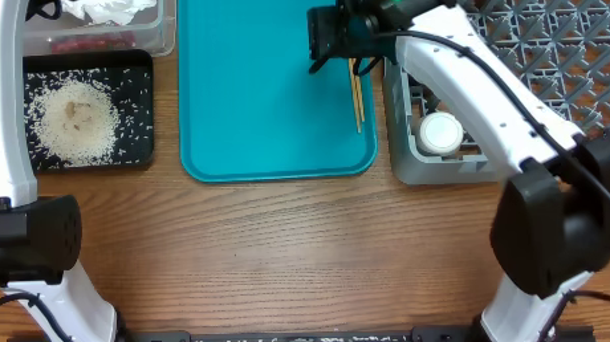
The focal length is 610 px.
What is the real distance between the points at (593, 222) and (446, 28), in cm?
19.9
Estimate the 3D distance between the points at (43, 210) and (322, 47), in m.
0.411
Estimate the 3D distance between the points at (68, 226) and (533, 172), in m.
0.367
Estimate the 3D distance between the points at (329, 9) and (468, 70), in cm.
27.0
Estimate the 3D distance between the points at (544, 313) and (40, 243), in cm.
44.7
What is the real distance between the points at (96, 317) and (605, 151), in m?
0.508
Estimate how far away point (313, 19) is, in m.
0.768
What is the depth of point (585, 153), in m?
0.466
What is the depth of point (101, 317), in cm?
65.3
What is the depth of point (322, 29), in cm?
74.9
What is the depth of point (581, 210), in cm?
48.4
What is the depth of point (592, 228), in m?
0.475
